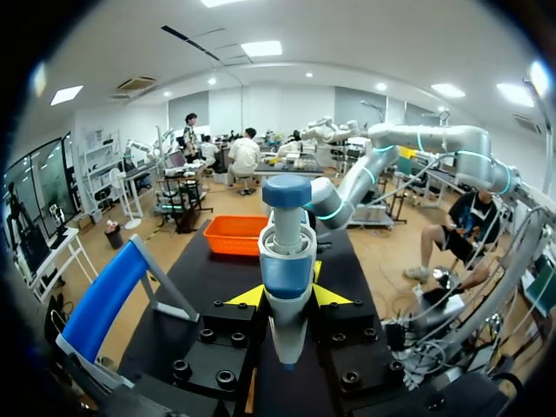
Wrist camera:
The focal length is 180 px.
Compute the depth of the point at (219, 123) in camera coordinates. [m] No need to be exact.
4.8m

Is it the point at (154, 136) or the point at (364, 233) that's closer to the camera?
the point at (364, 233)

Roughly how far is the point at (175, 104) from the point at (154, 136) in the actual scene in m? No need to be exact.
1.3m

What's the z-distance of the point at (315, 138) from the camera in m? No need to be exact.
1.7m

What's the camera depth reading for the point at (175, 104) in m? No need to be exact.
4.3m

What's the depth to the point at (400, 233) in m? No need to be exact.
2.2m

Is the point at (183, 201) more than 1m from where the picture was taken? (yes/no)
yes

